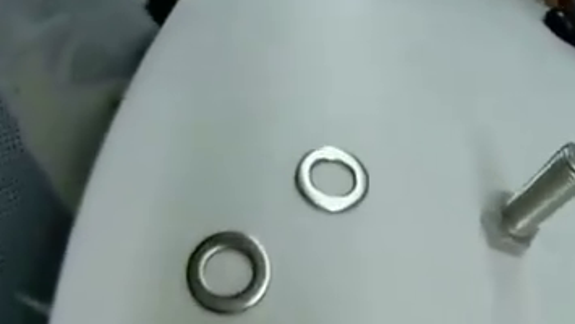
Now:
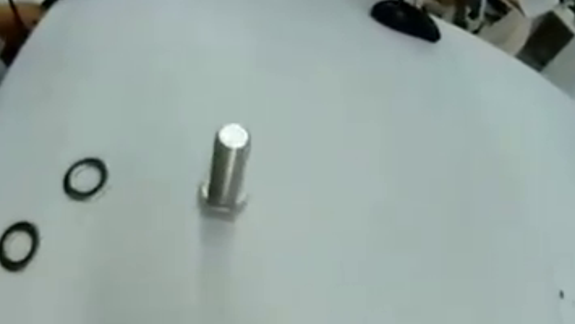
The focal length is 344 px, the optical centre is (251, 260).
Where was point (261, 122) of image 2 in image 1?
[510, 135]
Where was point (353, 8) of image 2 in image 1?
[525, 13]
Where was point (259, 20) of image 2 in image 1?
[455, 13]
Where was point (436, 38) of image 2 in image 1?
out of view
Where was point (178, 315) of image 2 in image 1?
out of view
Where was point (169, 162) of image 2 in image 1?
[433, 172]
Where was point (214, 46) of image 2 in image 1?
[427, 33]
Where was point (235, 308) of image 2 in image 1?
out of view
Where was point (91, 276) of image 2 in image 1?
out of view
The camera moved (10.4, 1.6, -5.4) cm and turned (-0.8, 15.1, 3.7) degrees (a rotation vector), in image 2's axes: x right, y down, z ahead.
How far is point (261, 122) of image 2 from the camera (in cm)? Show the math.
In image 1: (510, 135)
Lens distortion: too large to triangulate
Depth by eye ≈ 25.2 cm
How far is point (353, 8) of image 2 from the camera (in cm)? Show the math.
In image 1: (525, 13)
Lens distortion: too large to triangulate
Depth by eye ≈ 35.2 cm
